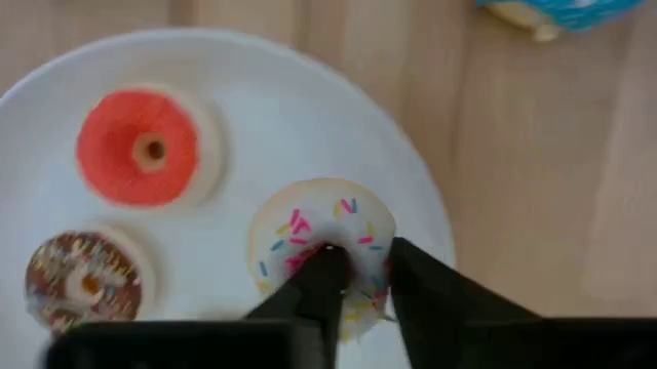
**Question:** Is nudging the tiny red donut seen at (x=139, y=149) to the left in the camera frame the way to close the gap between it and the gripper?
**Answer:** no

**Question:** Is the tiny brown donut seen at (x=84, y=277) closer to the right or left edge of the photo?
**Answer:** left

